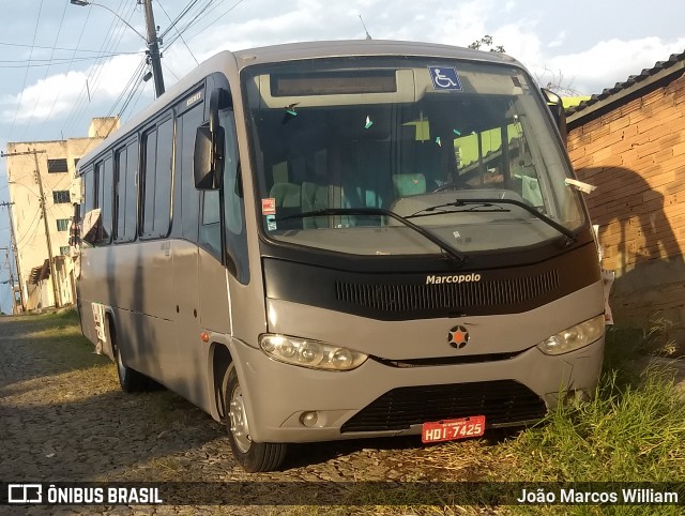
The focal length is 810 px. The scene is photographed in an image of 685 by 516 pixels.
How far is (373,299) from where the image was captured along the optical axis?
4641 mm

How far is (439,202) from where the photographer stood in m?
5.09

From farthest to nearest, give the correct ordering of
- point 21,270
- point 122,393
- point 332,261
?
point 21,270 → point 122,393 → point 332,261

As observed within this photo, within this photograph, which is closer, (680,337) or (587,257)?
(587,257)

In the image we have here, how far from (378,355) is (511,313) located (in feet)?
2.81

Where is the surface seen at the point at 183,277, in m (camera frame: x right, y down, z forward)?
(-1.24, 0.15, 6.30)

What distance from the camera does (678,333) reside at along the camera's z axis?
1009 centimetres

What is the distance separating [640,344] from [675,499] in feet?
11.3

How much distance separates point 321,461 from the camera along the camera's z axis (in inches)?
220

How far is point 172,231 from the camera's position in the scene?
6.75 metres

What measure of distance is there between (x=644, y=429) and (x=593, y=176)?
7.55 m

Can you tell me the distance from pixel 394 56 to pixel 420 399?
2.38 m

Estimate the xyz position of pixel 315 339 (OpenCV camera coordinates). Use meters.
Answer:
(-0.15, 0.46, 4.57)

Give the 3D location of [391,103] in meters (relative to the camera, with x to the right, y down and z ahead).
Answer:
(0.33, -1.04, 5.41)

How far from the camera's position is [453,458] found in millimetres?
5359

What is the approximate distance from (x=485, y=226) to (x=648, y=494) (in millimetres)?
1789

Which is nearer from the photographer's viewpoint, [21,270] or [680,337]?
[680,337]

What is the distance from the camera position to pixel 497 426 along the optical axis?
4977 mm

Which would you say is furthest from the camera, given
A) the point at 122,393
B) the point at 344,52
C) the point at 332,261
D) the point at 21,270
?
the point at 21,270

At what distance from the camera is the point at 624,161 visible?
36.3ft

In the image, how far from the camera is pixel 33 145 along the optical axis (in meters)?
61.9

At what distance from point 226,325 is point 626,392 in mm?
2663

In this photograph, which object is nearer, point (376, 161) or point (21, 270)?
point (376, 161)
